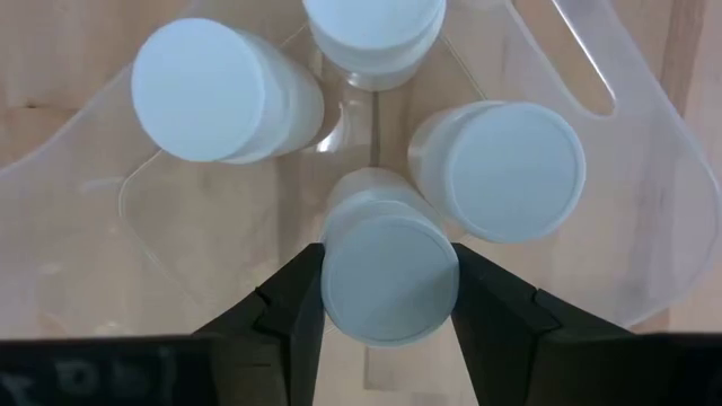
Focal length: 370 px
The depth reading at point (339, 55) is ten centimetres.
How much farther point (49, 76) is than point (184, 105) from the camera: eight centimetres.
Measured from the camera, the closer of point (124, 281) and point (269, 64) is point (269, 64).
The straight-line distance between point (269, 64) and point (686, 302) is twenty-one centimetres.
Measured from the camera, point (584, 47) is fifteen centimetres away.
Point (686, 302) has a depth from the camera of seventeen centimetres.
